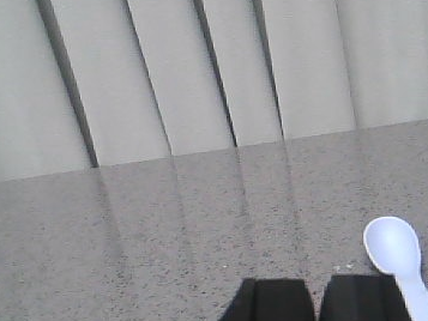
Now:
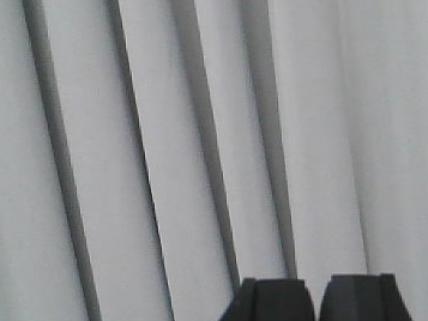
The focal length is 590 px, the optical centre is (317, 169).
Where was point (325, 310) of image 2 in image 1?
on the gripper
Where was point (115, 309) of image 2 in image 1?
[75, 26]
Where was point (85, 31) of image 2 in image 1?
out of view
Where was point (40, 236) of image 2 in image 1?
out of view
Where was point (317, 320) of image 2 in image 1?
on the gripper
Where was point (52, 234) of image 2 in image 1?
out of view
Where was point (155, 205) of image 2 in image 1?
out of view
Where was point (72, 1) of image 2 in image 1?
out of view
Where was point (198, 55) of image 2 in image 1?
out of view
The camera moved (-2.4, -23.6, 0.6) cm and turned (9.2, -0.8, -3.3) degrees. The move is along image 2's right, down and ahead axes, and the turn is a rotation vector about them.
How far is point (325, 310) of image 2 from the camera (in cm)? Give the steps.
In image 1: it moves with the camera, so can't triangulate
Depth by eye ≈ 9.8 cm
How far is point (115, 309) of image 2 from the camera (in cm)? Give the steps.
In image 1: (75, 26)
Lens distortion: small
Corrected for the turn = (75, 26) rotated by (-9.2, 0.8, 3.3) degrees = (97, 111)
Disparity in y = 111 − 309 = -198 px
Pixels from centre = 111 − 169 = -58 px
Depth = (focal length × move down − pixels from centre × move ahead) / disparity = (590 × (-23.6) − (-58) × 0.6) / (-198) = (-13924 − (-34.8)) / (-198) = -13889.2 / (-198) = 70.1 cm
